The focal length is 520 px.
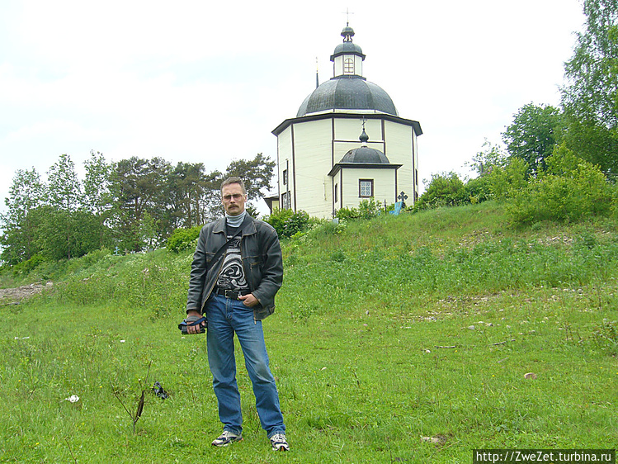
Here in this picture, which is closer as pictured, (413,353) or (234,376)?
(234,376)

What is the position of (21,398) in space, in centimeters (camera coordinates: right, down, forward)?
(-309, 179, 556)

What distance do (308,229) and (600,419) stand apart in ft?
82.1

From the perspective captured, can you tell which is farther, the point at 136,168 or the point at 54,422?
the point at 136,168

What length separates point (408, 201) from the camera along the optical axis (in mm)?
35719

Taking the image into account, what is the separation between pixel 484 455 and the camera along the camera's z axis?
3.87 metres

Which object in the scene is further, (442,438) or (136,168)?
(136,168)

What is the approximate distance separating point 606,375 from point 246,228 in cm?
451

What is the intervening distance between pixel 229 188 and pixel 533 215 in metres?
16.2

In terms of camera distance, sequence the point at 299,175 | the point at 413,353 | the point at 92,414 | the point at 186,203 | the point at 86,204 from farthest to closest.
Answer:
the point at 186,203 > the point at 86,204 > the point at 299,175 > the point at 413,353 > the point at 92,414

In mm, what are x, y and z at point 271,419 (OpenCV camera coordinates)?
(-306, 1539, 4258)

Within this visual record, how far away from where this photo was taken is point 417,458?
3852 mm

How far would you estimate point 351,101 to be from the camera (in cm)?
3738

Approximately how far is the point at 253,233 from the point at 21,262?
57.9 m

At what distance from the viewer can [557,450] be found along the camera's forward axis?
3797 mm

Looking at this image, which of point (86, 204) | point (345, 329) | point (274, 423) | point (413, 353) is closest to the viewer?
point (274, 423)

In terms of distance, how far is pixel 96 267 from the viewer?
35875 mm

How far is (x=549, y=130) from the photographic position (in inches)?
1639

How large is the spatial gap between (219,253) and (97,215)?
46.3 meters

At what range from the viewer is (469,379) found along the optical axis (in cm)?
597

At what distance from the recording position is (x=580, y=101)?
26.2 m

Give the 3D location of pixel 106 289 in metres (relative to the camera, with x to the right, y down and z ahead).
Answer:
(-7.33, 2.08, 18.75)

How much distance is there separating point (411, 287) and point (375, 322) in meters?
2.89
